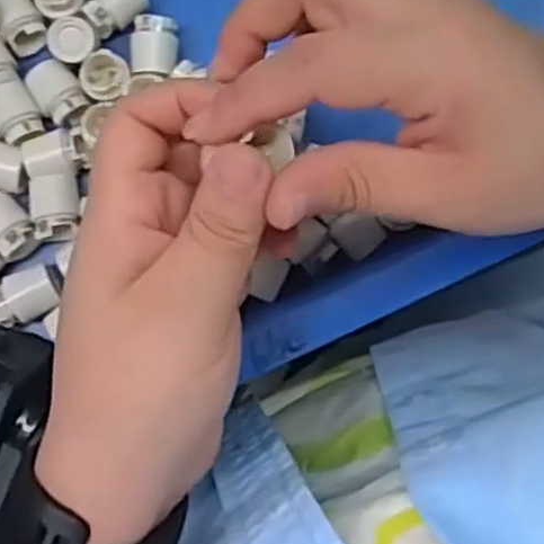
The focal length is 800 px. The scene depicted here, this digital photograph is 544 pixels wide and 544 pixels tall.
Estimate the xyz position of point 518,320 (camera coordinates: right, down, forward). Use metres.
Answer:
(0.127, 0.024, 0.419)

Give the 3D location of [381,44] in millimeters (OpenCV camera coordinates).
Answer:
(29, -61, 208)

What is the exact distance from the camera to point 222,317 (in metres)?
0.23

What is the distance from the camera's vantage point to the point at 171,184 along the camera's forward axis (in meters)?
0.24

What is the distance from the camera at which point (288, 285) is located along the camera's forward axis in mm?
345

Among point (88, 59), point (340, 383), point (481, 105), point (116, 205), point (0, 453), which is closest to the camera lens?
point (481, 105)

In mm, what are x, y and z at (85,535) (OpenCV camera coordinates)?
(-52, 71, 237)

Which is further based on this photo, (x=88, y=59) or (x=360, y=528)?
(x=88, y=59)

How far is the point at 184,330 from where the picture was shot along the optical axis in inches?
8.73

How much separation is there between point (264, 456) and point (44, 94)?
0.18 metres

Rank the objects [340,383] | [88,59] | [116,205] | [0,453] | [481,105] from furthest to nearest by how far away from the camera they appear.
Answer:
[340,383]
[88,59]
[0,453]
[116,205]
[481,105]

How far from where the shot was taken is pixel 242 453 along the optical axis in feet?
1.10

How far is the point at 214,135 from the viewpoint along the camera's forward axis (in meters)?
0.23

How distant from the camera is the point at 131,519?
0.787 feet

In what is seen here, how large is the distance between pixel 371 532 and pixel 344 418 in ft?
0.41

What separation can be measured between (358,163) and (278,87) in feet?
0.11

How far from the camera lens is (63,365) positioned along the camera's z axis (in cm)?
23.4

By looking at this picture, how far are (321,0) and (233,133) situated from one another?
0.153 ft

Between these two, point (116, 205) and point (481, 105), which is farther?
point (116, 205)

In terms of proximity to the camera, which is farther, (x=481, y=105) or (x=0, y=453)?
(x=0, y=453)

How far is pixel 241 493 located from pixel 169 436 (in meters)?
0.08

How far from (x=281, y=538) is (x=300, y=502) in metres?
0.01

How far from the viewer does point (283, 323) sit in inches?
12.96
